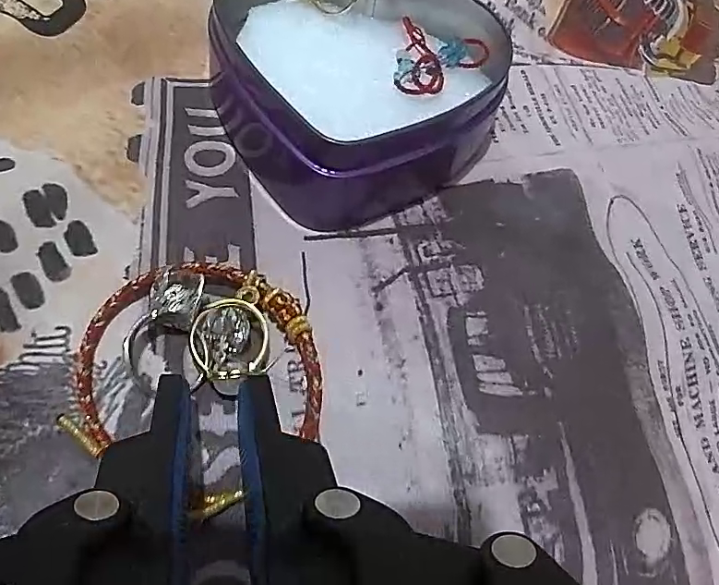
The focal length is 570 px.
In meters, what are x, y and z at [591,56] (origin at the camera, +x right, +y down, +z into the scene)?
(0.118, -0.107, 0.244)

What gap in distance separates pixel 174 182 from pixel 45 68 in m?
0.058

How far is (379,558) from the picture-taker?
7.2 centimetres

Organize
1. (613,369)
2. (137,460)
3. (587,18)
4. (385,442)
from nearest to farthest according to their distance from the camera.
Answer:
1. (137,460)
2. (385,442)
3. (613,369)
4. (587,18)

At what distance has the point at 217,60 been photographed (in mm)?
163

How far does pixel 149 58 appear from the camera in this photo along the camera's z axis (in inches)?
6.98

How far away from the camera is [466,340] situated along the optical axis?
0.478 ft

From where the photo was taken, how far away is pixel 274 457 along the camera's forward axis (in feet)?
0.306

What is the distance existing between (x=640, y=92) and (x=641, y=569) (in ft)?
0.637

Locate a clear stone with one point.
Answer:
(227,342)

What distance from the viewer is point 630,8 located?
0.861 ft

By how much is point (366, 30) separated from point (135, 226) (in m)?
0.103

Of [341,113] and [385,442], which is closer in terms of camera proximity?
[385,442]

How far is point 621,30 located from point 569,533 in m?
0.249

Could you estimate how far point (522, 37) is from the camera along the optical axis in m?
0.235

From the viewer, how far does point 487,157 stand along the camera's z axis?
0.623 feet

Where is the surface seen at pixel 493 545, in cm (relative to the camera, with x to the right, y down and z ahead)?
(2.1, 3.6, 7.6)

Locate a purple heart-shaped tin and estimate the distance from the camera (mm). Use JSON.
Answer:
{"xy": [296, 162], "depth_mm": 145}

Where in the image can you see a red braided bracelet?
(102, 328)

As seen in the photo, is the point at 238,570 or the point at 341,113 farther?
the point at 341,113
